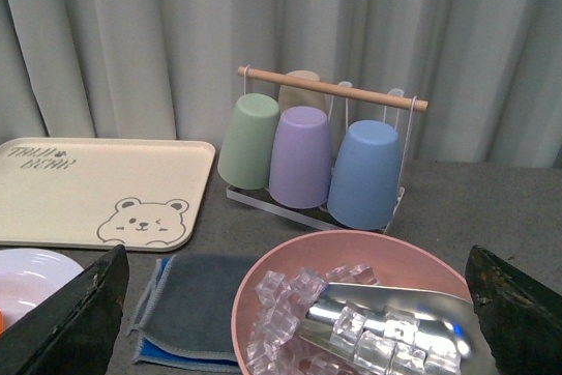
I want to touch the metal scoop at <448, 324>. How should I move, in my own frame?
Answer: right by 136 millimeters, then down by 188 millimeters, then forward by 129 millimeters
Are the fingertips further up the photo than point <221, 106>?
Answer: no
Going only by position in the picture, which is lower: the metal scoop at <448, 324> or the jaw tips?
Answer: the metal scoop at <448, 324>
